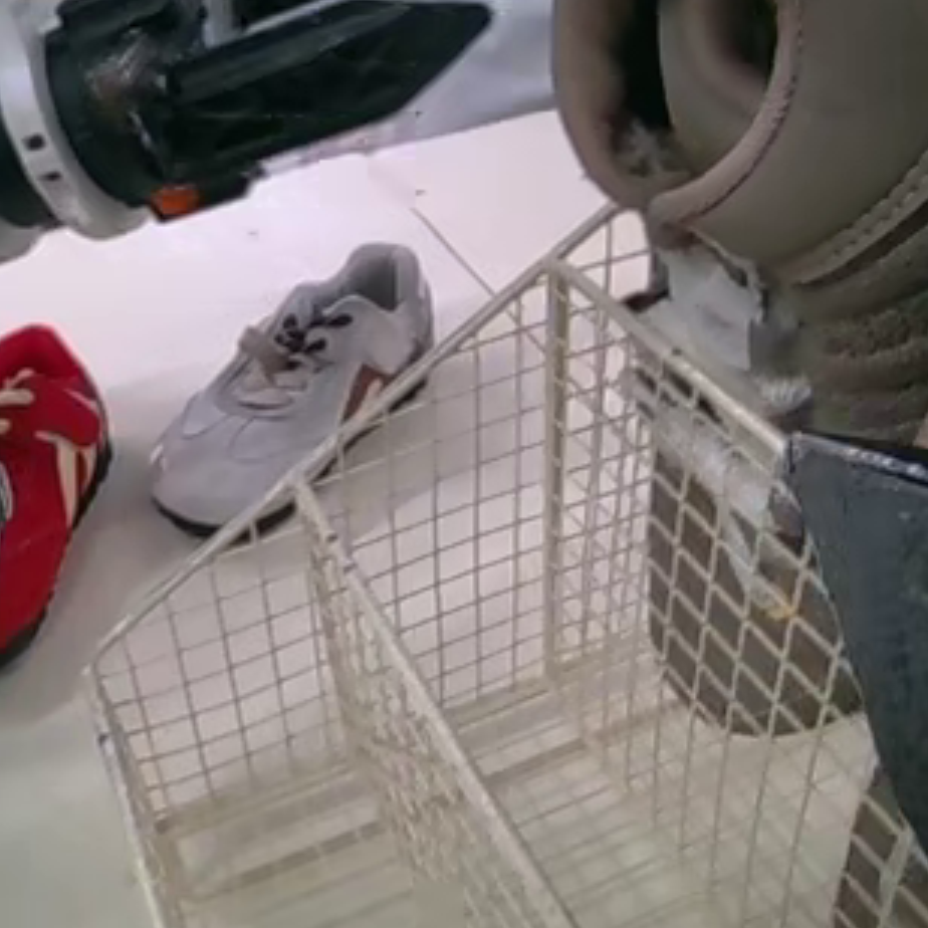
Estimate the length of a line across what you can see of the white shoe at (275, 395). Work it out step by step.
Actual size ≈ 15.8 cm
Opposite edges: (157, 502), (417, 268)
Apparent size = √((417 − 157)² + (502 − 268)²) = 350 px
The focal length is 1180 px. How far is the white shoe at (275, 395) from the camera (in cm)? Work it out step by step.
Distance = focal length × actual size ÷ apparent size = 1180 × 15.8 ÷ 350 = 53.3 cm
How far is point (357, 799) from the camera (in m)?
0.380
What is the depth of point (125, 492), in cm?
52.6
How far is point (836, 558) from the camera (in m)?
0.097
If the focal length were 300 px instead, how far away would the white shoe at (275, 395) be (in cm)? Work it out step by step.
Distance = focal length × actual size ÷ apparent size = 300 × 15.8 ÷ 350 = 13.5 cm
